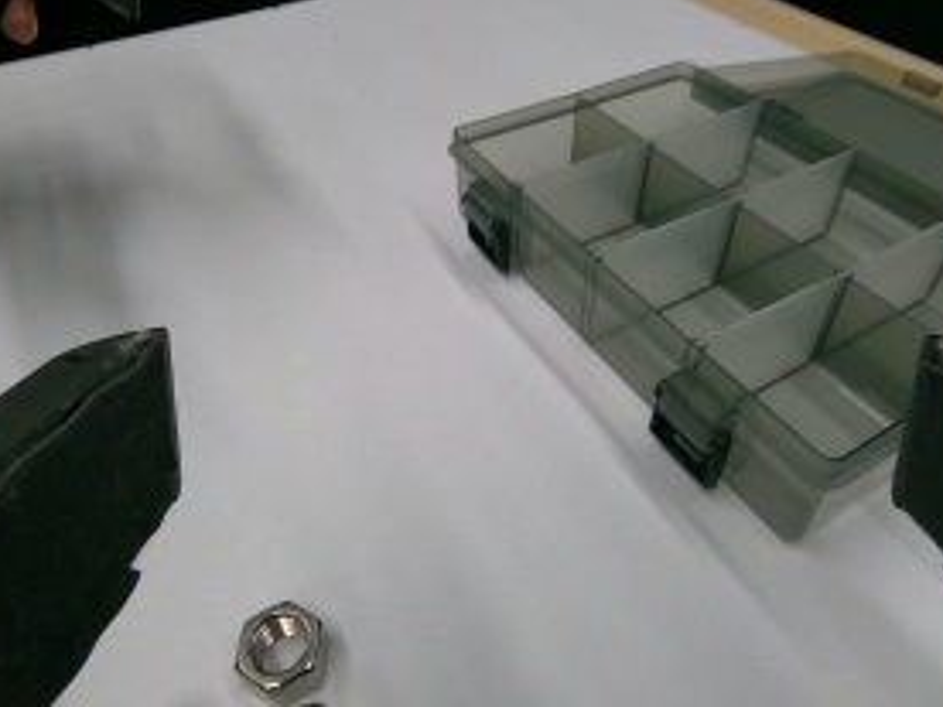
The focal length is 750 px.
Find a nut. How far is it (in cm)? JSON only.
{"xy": [281, 654], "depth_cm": 19.2}
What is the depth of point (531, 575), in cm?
20.6
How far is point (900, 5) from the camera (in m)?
1.384
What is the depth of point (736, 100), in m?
0.331
